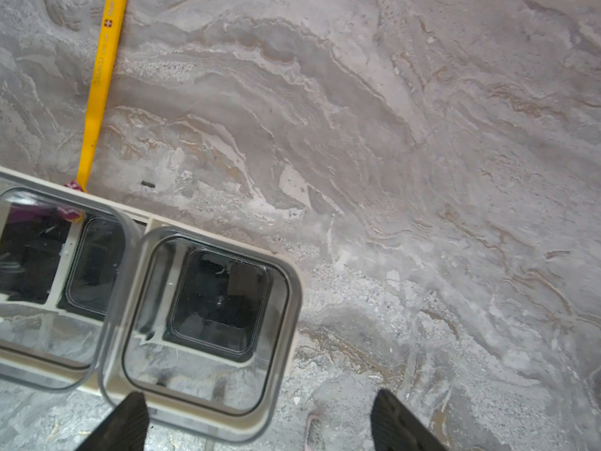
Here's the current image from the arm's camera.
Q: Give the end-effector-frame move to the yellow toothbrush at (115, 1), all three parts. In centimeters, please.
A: left by 12.1, up by 14.1, forward by 23.1
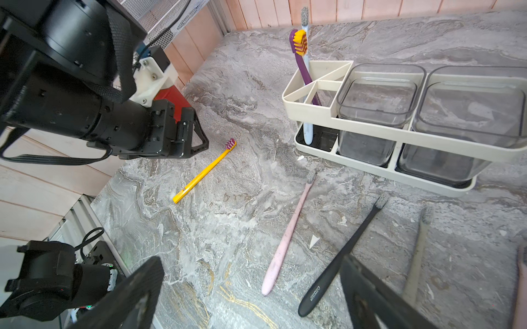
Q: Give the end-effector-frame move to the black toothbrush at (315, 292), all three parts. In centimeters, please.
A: right by 7.8, down by 15.3, forward by 7.7
